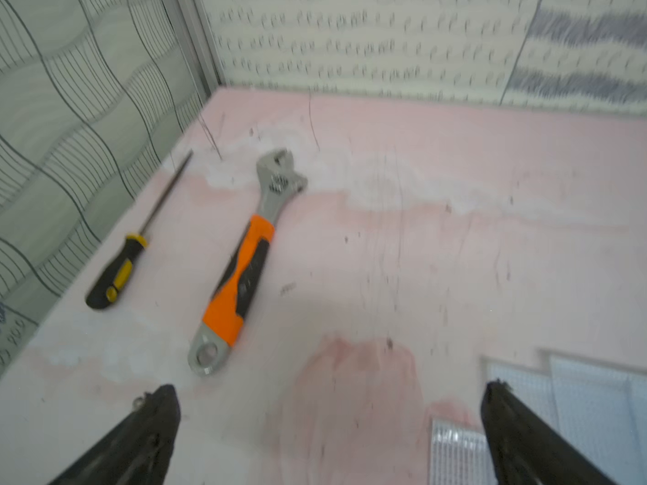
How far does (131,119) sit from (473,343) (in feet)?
1.27

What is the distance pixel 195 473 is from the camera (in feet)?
0.58

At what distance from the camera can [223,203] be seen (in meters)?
0.29

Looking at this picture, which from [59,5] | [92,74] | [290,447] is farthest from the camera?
[92,74]

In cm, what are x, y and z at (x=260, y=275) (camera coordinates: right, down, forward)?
(-4.8, 2.3, 23.7)

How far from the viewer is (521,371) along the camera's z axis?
0.622ft

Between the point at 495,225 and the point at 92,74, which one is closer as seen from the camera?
the point at 495,225

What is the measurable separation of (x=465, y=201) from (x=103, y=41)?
0.37 m

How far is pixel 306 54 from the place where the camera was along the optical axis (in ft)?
1.25

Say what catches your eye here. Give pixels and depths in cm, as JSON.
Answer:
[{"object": "orange-handled wrench", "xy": [247, 264], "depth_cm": 23.3}, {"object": "black-and-yellow screwdriver", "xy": [125, 270], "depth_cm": 24.3}]

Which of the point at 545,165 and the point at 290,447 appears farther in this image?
the point at 545,165

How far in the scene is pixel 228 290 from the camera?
0.22 meters

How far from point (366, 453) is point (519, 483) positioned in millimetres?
109

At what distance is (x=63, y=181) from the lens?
0.28 metres

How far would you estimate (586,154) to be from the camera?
29.0cm

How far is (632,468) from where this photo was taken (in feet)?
0.52

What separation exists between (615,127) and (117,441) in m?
0.45

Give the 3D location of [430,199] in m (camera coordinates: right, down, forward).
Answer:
(0.096, -0.036, 0.272)
